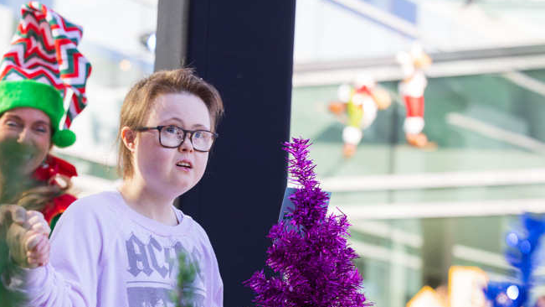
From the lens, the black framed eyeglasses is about 7 ft away.
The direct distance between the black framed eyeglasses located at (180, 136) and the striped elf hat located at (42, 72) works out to 2 ft.
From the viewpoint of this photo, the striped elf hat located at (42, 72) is 9 ft away.
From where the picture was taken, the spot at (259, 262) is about 8 ft away.
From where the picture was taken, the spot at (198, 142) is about 7 ft away.
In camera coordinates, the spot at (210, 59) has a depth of 7 ft.
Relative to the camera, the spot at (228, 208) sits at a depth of 8 ft.
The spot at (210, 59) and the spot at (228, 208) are 1 ft apart.
